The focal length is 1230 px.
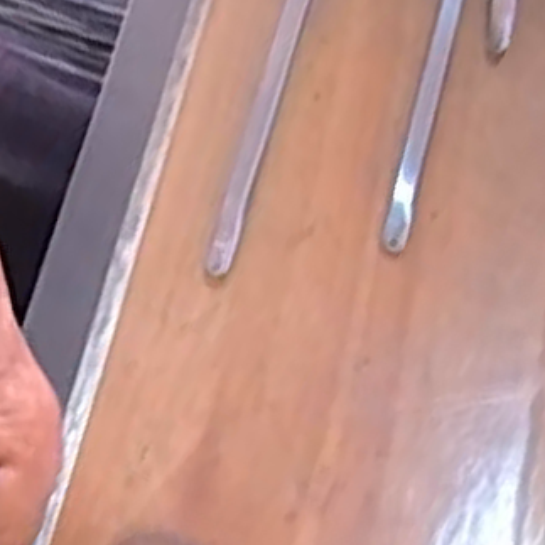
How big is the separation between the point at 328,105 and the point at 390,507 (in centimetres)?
8.8

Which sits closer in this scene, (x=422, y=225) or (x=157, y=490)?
(x=157, y=490)

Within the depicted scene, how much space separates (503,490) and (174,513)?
0.191 ft

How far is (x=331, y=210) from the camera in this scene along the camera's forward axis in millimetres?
247

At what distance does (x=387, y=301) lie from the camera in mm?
239

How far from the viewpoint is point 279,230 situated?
24.6 cm

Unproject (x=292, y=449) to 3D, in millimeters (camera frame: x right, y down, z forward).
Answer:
(4, 32, 224)

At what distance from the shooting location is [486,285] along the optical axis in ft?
0.782

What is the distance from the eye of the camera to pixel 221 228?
0.791ft

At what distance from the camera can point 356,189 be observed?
24.9 centimetres

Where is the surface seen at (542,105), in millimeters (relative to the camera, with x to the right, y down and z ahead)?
(58, -36, 260)

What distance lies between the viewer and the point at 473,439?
221 millimetres

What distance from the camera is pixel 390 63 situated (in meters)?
0.264

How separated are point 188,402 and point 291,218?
0.045 metres

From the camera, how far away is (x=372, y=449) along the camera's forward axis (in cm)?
22.3

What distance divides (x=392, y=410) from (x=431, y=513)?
21mm

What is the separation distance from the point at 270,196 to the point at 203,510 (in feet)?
0.217

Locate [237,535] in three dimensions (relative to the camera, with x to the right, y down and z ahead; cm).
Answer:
(-0.6, 4.6, 21.6)
